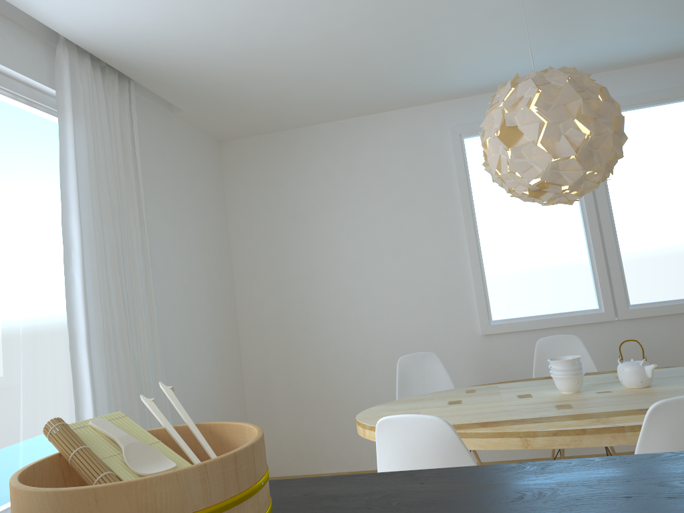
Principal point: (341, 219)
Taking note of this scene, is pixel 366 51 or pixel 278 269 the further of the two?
pixel 278 269

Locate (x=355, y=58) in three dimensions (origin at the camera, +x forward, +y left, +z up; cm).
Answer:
(357, -8, 97)

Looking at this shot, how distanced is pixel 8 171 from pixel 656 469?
105 inches

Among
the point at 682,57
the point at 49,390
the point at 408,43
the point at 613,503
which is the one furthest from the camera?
the point at 682,57

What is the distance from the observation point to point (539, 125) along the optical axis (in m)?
2.45

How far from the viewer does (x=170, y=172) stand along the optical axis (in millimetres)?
3980

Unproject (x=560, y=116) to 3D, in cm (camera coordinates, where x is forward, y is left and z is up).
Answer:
(245, -91, 42)

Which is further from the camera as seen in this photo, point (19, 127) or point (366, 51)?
point (366, 51)

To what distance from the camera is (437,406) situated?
2808 mm

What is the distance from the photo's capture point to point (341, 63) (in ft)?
11.9

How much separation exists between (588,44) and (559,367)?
2.19m

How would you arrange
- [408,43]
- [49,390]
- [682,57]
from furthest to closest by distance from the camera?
[682,57] → [408,43] → [49,390]

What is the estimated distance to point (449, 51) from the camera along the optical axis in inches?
144

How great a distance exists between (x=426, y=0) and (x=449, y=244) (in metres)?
2.03

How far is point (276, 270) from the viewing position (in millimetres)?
4734

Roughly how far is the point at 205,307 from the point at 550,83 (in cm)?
277

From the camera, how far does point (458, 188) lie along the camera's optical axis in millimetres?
4516

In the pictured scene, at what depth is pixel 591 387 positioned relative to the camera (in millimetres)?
2806

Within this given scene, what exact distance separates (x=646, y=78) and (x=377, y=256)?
2371 mm

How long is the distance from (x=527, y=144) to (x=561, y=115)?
18cm

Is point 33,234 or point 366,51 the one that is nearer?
point 33,234

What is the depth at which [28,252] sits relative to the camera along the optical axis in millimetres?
2681

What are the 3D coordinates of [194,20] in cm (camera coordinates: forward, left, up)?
(287, 72, 96)
